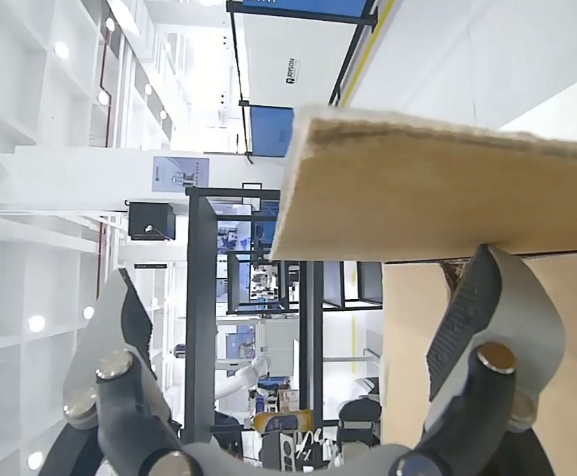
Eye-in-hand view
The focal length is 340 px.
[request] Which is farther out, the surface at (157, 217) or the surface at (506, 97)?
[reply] the surface at (157, 217)
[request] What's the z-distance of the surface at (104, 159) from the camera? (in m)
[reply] 3.79 meters
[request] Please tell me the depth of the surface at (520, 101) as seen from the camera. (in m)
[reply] 1.13 meters
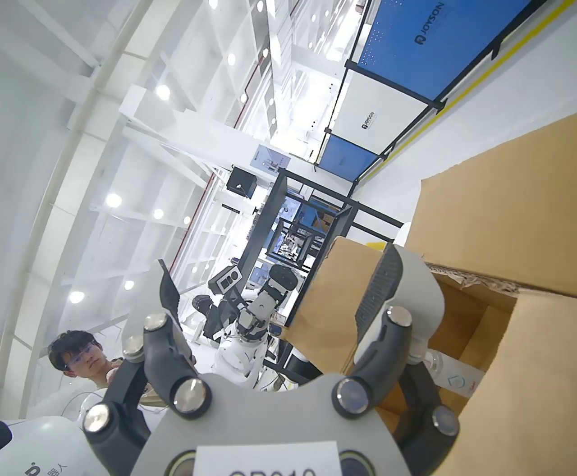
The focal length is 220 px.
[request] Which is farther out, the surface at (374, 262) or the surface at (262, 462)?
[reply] the surface at (374, 262)
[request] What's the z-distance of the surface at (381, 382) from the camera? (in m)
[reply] 0.06 meters
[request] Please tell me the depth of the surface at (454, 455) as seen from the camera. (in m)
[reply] 0.14 meters
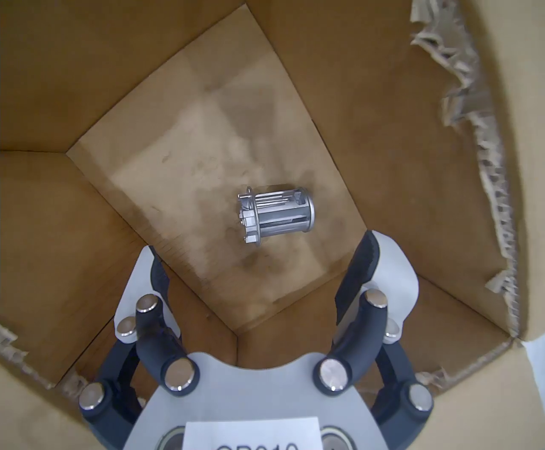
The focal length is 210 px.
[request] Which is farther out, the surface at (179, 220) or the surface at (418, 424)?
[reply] the surface at (179, 220)
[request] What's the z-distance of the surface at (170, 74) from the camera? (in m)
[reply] 0.18 meters
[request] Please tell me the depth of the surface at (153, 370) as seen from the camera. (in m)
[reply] 0.06 meters
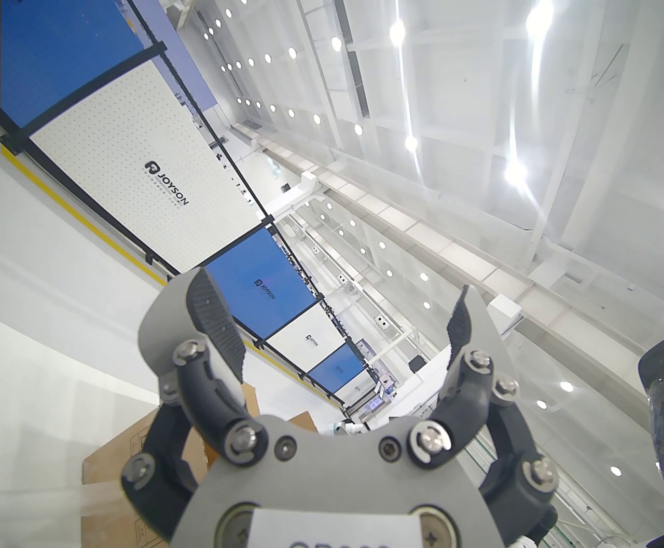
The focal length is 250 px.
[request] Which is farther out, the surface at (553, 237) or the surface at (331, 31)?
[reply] the surface at (331, 31)
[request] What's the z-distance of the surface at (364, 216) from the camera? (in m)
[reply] 12.01 meters
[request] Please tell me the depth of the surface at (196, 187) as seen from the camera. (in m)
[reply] 2.05 meters
